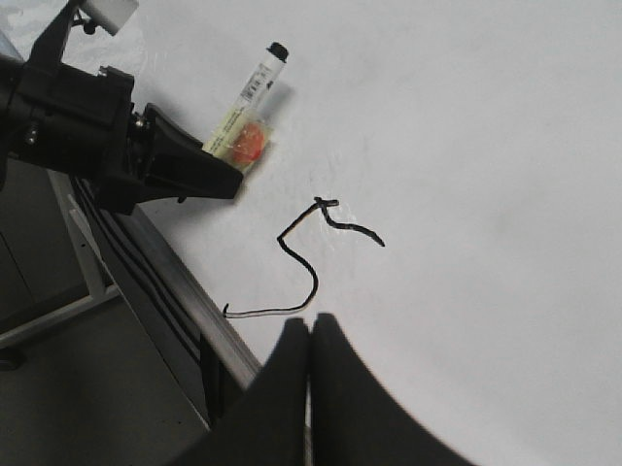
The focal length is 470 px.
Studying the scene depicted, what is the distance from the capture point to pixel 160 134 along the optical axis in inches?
11.49

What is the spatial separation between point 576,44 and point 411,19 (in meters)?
0.10

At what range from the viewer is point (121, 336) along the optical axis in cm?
122.5

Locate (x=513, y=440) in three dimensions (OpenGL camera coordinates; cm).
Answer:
(9.7, -10.6, -23.4)

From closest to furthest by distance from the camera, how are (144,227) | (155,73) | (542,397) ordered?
(542,397), (144,227), (155,73)

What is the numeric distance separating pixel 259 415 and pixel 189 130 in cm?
35.6

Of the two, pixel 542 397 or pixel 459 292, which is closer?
pixel 542 397

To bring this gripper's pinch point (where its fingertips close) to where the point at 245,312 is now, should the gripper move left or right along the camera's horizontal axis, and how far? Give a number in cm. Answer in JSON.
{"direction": "left", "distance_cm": 4.9}

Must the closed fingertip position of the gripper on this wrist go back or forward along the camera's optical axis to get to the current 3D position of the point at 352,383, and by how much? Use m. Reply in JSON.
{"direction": "back", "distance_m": 0.036}

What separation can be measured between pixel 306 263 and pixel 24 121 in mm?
182

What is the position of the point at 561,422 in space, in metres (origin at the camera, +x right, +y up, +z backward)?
(0.116, -0.094, -0.226)

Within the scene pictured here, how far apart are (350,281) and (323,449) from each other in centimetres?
22.4

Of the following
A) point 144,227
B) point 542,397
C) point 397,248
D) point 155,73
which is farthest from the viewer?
point 155,73

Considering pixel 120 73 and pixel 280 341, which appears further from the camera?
pixel 120 73

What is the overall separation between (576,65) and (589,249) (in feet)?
0.33

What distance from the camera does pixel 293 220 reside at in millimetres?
326

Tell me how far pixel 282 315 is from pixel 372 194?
0.10 m

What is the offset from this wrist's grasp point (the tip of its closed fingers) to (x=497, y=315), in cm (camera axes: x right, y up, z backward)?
(9.4, -1.6, -13.1)

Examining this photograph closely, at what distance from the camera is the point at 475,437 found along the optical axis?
0.24 m

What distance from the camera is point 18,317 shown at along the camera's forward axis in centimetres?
124.6

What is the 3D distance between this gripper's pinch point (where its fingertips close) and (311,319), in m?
0.19

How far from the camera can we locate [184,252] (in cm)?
37.2

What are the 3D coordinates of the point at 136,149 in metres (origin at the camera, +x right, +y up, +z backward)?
(-0.109, 0.045, -0.293)

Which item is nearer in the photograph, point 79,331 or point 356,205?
point 356,205

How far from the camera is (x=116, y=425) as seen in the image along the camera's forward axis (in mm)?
1128

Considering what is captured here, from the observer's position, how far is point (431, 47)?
29.9 centimetres

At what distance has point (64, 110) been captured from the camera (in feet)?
0.88
